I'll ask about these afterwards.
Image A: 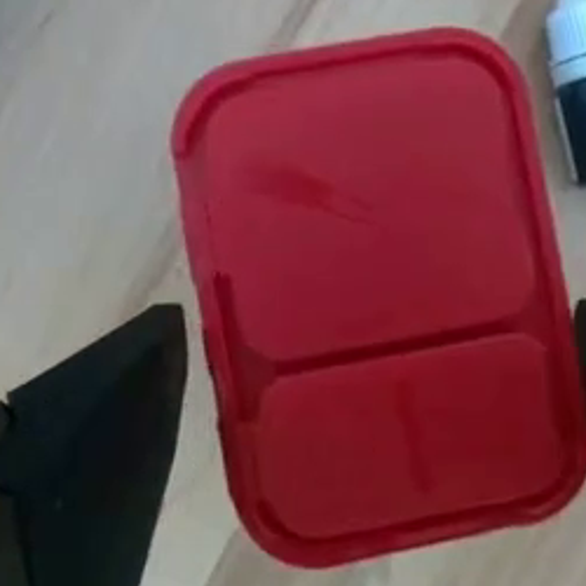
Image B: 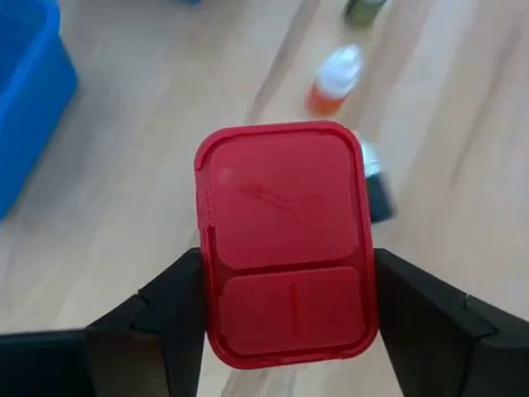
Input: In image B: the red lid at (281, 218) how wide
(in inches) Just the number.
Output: 1.8
